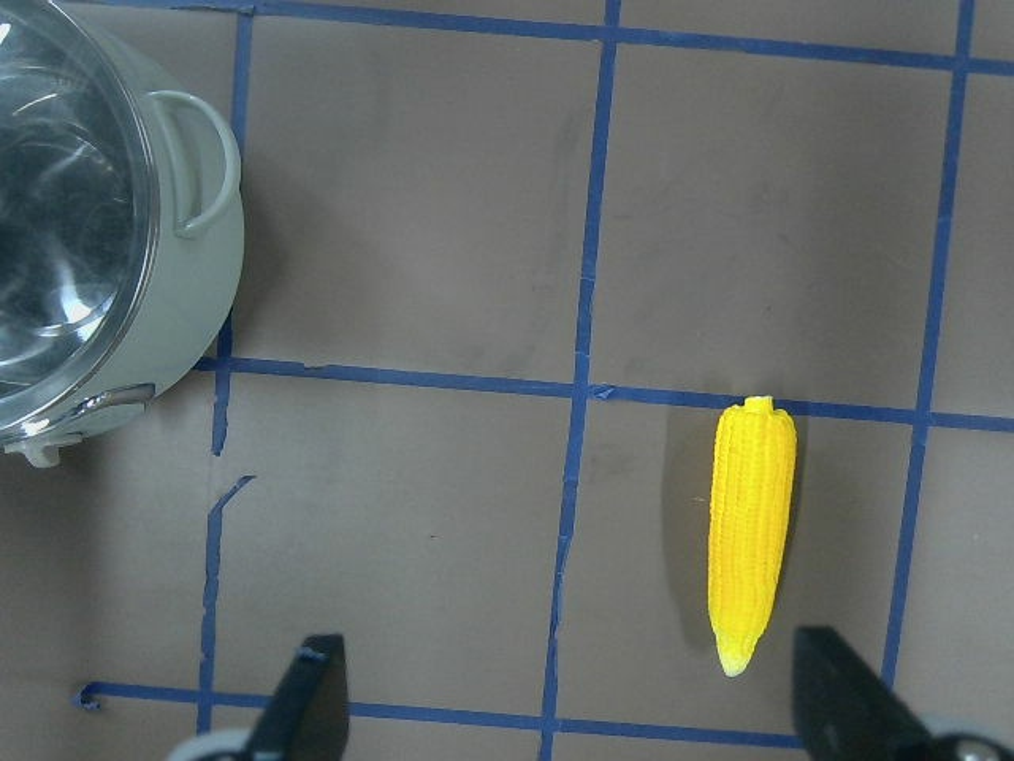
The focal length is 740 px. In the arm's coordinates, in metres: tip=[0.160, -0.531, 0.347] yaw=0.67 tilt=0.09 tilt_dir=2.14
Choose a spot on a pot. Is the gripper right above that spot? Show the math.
Pot: pixel (173, 271)
Spot straight below the gripper: (528, 462)
Error right in the image ≈ -0.180 m
Error up in the image ≈ 0.116 m
Image right, in the arm's axes = (cos(yaw), sin(yaw)) = (cos(0.67), sin(0.67)) = (0.784, 0.621)
Image up, in the arm's axes = (-sin(yaw), cos(yaw)) = (-0.621, 0.784)
Move = error right · image right + error up · image up = -0.180 · (0.784, 0.621) + 0.116 · (-0.621, 0.784) = (-0.213, -0.021) m
New position = tip + move = (0.160, -0.531) + (-0.213, -0.021) = (-0.053, -0.552) m
Length of the move = √((-0.213)² + (-0.021)²) = 0.214 m
Lined up (within 0.02 m)? 0.214 ≥ 0.02, so no
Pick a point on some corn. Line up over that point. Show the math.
Corn: pixel (751, 533)
Spot straight below the gripper: (528, 462)
Error right in the image ≈ 0.139 m
Error up in the image ≈ -0.042 m
Image right, in the arm's axes = (cos(yaw), sin(yaw)) = (cos(0.67), sin(0.67)) = (0.784, 0.621)
Image up, in the arm's axes = (-sin(yaw), cos(yaw)) = (-0.621, 0.784)
Move = error right · image right + error up · image up = 0.139 · (0.784, 0.621) + (-0.042) · (-0.621, 0.784) = (0.135, 0.053) m
New position = tip + move = (0.160, -0.531) + (0.135, 0.053) = (0.295, -0.478) m
Length of the move = √(0.135² + 0.053²) = 0.145 m
Lined up to begin with (within 0.02 m)? 0.145 ≥ 0.02, so no
